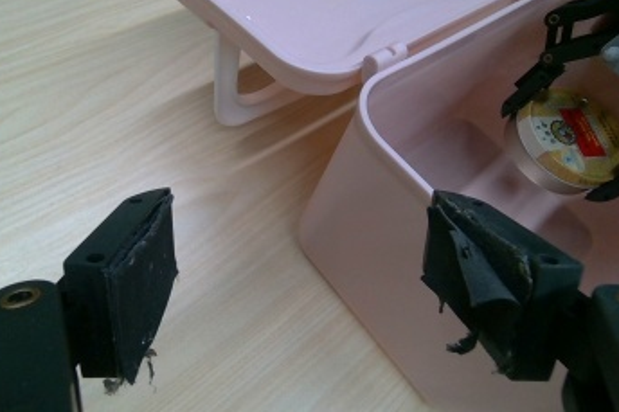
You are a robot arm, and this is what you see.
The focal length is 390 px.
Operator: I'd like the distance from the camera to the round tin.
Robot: 24.6 cm.
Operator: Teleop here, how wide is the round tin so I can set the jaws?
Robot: 6.4 cm.
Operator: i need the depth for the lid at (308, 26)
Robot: 22.0 cm.
